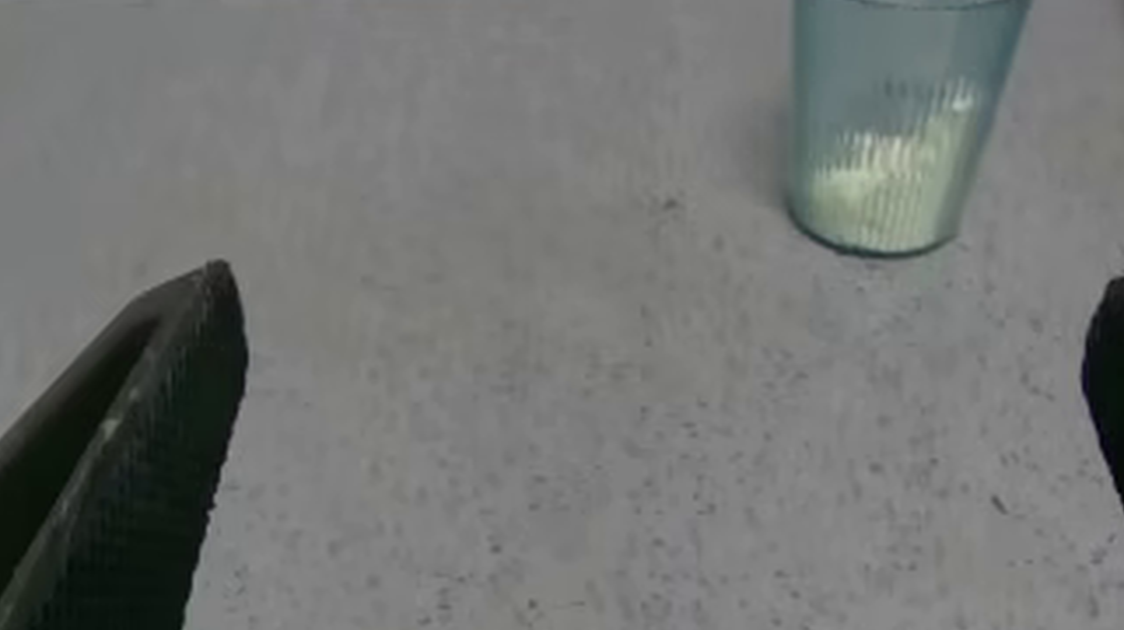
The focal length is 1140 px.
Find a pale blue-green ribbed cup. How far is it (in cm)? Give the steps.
Location: (884, 166)
Edge pixels: (794, 79), (1000, 89)
Size in pixels = sqrt((1000 - 794)^2 + (89 - 79)^2) = 206 px
Real size ≈ 7.3 cm
Distance from the camera = focal length * real size / size in pixels = 1140 * 7.3 / 206 = 40.4 cm
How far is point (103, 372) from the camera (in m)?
0.099
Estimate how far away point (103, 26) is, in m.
0.633
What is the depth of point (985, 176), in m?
0.483
